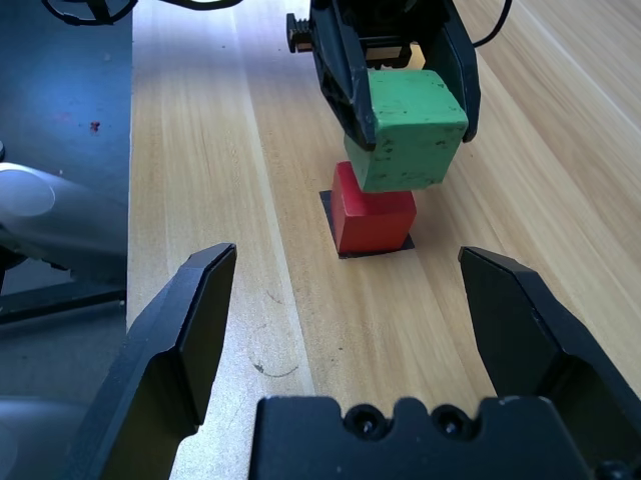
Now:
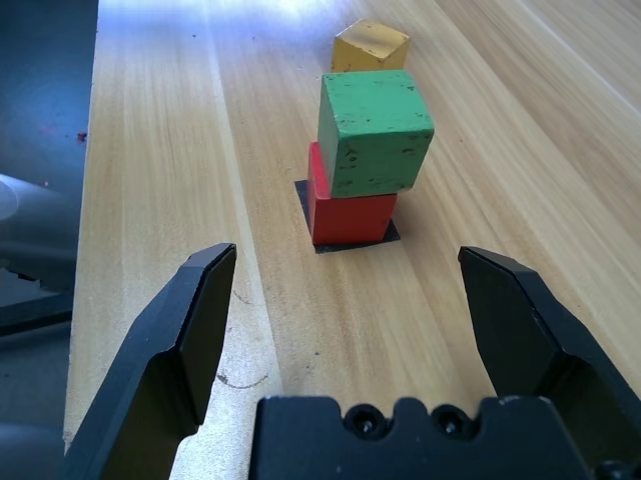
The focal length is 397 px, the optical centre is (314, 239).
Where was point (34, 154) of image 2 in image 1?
[49, 142]
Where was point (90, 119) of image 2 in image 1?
[132, 127]
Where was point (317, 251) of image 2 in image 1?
[341, 257]
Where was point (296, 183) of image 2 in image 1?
[321, 193]
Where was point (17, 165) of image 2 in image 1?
[32, 153]
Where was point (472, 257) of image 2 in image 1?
on the gripper
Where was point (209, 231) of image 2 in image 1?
[244, 236]
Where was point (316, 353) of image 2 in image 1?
[340, 348]
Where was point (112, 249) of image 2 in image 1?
[158, 251]
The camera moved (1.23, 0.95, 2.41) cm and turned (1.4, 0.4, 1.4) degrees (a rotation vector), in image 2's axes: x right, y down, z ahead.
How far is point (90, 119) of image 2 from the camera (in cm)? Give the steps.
In image 1: (132, 127)
Lens distortion: small
Corrected for the turn = (132, 127) rotated by (-1.4, -0.4, -1.4) degrees = (127, 142)
Shift in x = 127 − 90 = 37 px
Pixels from centre = 127 − 314 = -187 px
Depth = (focal length × move right − pixels from centre × move ahead) / shift = (397 × 1.23 − (-187) × 2.41) / 37 = (488.31 − (-450.67)) / 37 = 938.98 / 37 = 25.4 cm
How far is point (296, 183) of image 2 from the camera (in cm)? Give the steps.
In image 1: (321, 193)
Lens distortion: small
Corrected for the turn = (321, 193) rotated by (-1.4, -0.4, -1.4) degrees = (317, 203)
Shift in x = 317 − 296 = 21 px
Pixels from centre = 317 − 314 = 3 px
Depth = (focal length × move right − pixels from centre × move ahead) / shift = (397 × 1.23 − 3 × 2.41) / 21 = (488.31 − 7.23) / 21 = 481.08 / 21 = 22.9 cm
